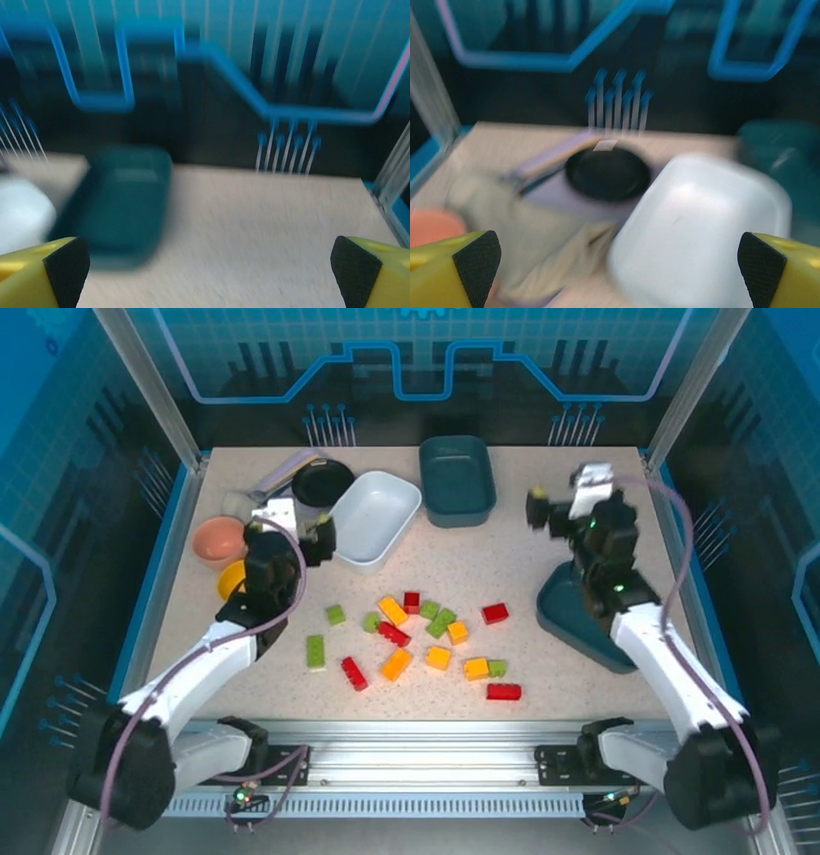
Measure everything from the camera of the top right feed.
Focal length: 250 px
Question: Is the pink cup @ [429, 228] still farther away than 34cm along the line the tool tip is pointing?
Answer: No.

Question: Forward gap along the approach axis between gripper tips and the black round dish @ [607, 173]? Report lengths in centimeters. Roughly is fine. Digits only.
Answer: 30

Question: I need to line up with the pink cup @ [429, 228]. How far sideways? Report lengths in centimeters. Roughly is fine. Digits only. Use signs: + is left.
Answer: 22

Question: Measure the gap from the fingertips to the white tray @ [705, 231]. Report lengths in centimeters. Roughly is fine. Digits only.
Answer: 30

